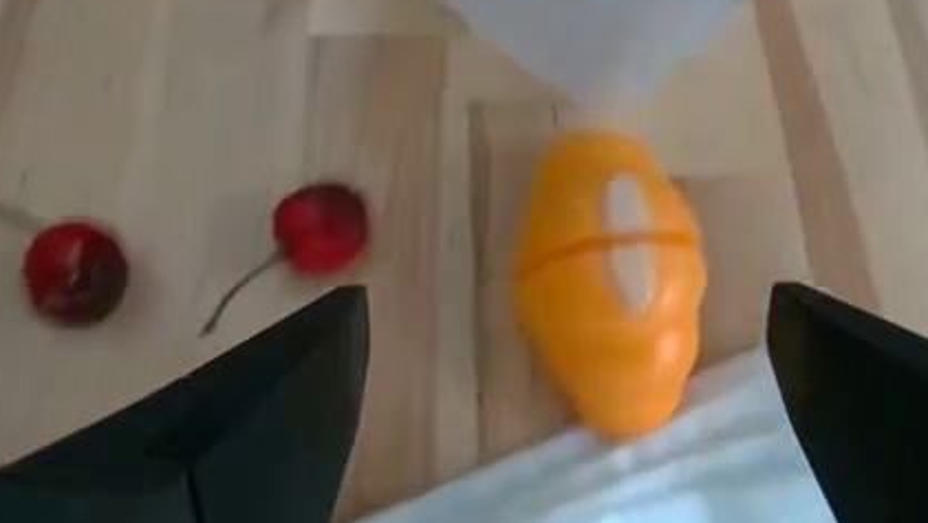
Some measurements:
If the red cherry at pixel x=78, y=265 were tagged 'small' and the orange toy fruit at pixel x=611, y=268 tagged 'large', would the tags be wrong?
no
From the camera's angle, does the red cherry at pixel x=78, y=265 head right if it's pushed away from the orange toy fruit at pixel x=611, y=268?
no
Say someone nudges the red cherry at pixel x=78, y=265 straight away from the middle of the picture. Would it slide left or right?
left
Scanned at equal distance, which of the orange toy fruit at pixel x=611, y=268 or the red cherry at pixel x=78, y=265 would fill more pixels of a time-of-flight sensor's image?
the orange toy fruit
